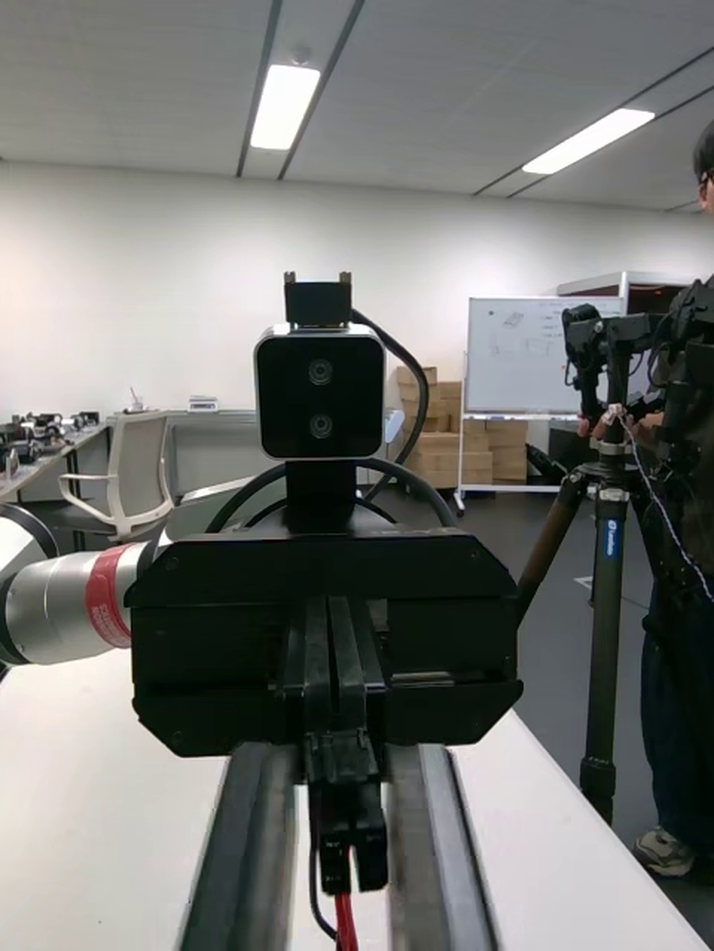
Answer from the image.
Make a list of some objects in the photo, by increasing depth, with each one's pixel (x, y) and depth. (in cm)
1. black camera tripod: [618, 483], 97.8 cm
2. beige office chair: [140, 498], 305.4 cm
3. whiteboard: [516, 360], 507.5 cm
4. brown cardboard box: [475, 427], 532.1 cm
5. brown cardboard box: [472, 443], 533.6 cm
6. brown cardboard box: [472, 459], 535.1 cm
7. brown cardboard box: [506, 433], 536.3 cm
8. brown cardboard box: [430, 443], 536.9 cm
9. brown cardboard box: [509, 462], 539.3 cm
10. brown cardboard box: [444, 462], 540.0 cm
11. brown cardboard box: [449, 391], 547.6 cm

